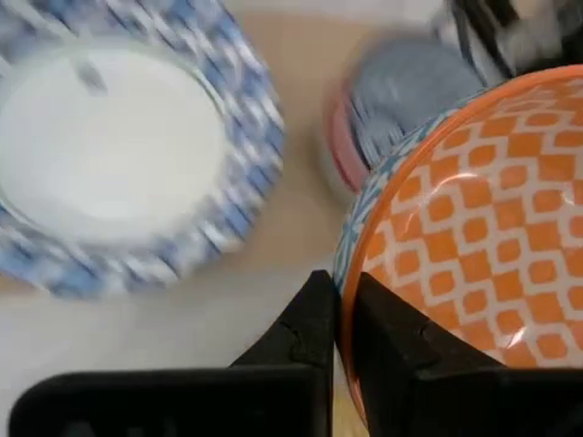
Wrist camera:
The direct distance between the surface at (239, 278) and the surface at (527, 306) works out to 186 millimetres.
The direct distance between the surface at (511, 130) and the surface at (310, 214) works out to 190 millimetres.
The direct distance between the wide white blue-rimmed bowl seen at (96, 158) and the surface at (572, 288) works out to 244 millimetres.
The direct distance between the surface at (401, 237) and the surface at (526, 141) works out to 51 millimetres.
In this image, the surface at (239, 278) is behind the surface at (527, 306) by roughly 140 millimetres.
